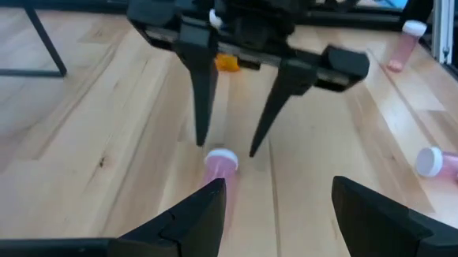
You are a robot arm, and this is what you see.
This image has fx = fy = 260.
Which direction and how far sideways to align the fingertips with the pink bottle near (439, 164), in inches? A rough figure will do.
right: 6 inches
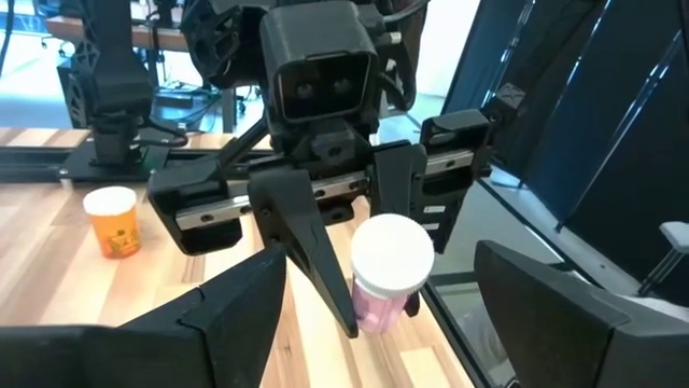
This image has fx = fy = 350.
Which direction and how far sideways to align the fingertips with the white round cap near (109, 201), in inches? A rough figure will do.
left: 10 inches
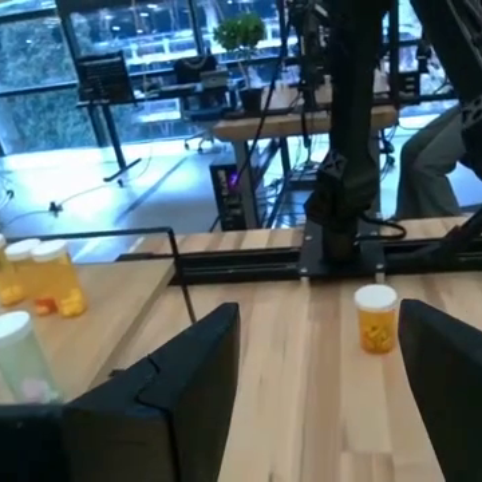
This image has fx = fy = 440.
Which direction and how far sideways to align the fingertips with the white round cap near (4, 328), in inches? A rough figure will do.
left: 6 inches
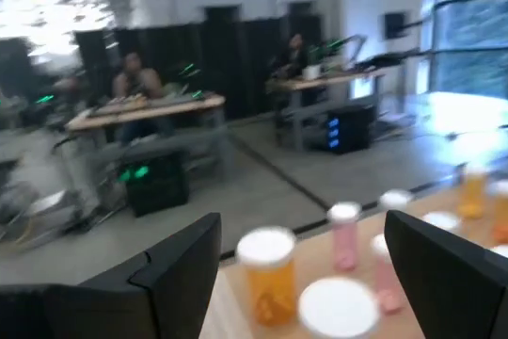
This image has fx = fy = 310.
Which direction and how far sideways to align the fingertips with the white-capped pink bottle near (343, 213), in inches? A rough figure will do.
right: 2 inches
